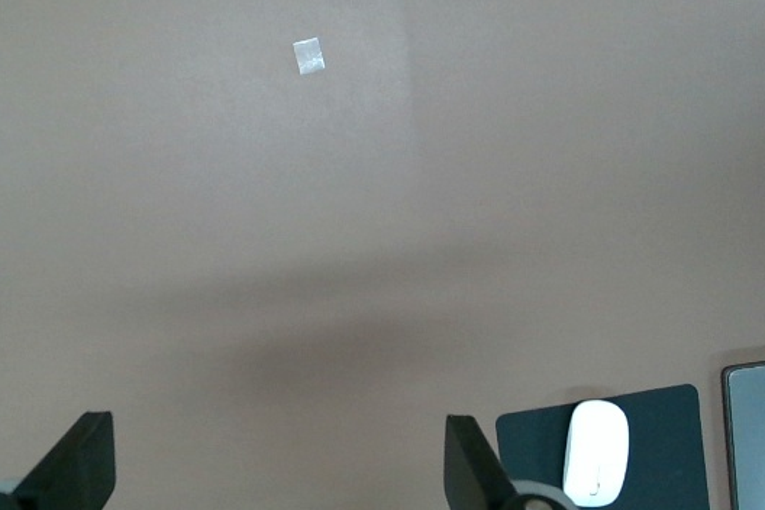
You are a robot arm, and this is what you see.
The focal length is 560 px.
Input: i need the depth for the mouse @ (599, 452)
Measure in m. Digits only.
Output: 0.55
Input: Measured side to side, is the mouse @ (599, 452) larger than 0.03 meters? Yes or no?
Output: yes
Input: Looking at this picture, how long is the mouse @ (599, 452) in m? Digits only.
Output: 0.11
